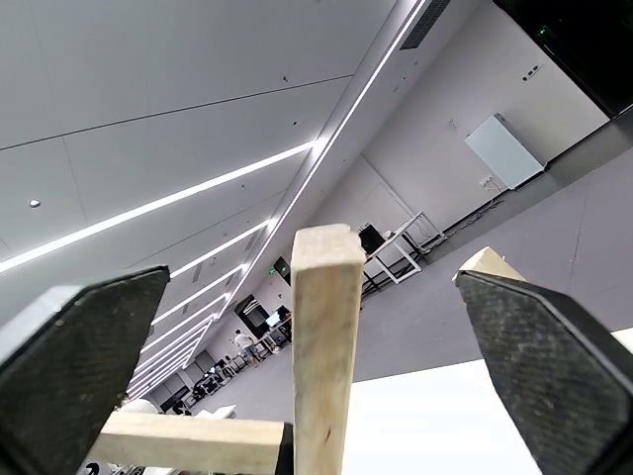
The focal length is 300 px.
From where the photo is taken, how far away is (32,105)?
157.7cm

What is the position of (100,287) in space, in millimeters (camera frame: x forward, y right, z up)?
(65, -47, -7)

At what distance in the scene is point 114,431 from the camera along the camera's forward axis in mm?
190

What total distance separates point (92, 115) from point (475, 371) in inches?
93.26

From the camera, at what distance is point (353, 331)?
85mm

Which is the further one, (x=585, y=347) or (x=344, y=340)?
(x=344, y=340)

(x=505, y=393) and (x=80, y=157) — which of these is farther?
(x=80, y=157)

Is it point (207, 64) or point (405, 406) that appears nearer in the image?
point (405, 406)

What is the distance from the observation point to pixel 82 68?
1.611 m

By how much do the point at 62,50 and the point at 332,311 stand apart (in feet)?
7.096

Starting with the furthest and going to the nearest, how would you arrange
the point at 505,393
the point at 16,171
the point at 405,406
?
1. the point at 16,171
2. the point at 405,406
3. the point at 505,393

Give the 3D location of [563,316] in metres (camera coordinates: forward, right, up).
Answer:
(0.058, 0.048, -0.012)

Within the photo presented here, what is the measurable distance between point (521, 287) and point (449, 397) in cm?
51.5

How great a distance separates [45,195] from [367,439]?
100.88 inches

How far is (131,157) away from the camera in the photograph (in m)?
2.284

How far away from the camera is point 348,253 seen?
8.0cm

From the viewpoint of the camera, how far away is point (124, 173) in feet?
7.738

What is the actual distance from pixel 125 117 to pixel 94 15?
0.633 meters

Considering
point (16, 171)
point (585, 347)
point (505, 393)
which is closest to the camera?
point (585, 347)

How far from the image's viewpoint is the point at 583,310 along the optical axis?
6.0cm

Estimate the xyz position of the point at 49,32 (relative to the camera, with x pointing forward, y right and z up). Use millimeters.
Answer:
(1383, -1258, 1058)

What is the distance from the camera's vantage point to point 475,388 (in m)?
0.472

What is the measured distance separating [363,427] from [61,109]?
7.311 ft
